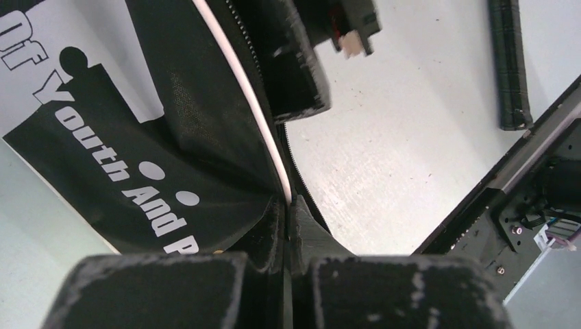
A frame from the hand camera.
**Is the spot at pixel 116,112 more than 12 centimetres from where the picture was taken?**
Yes.

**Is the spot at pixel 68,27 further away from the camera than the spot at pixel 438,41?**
No.

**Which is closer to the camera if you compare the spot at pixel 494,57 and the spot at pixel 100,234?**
Of the spot at pixel 494,57 and the spot at pixel 100,234, the shallower in depth is the spot at pixel 100,234.

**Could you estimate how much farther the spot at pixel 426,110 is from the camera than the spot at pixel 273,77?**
Taking the spot at pixel 273,77 as the reference, the spot at pixel 426,110 is farther away by 19.1 centimetres.

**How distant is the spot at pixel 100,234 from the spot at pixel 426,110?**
The spot at pixel 100,234 lies at a distance from the spot at pixel 426,110 of about 32.0 centimetres.

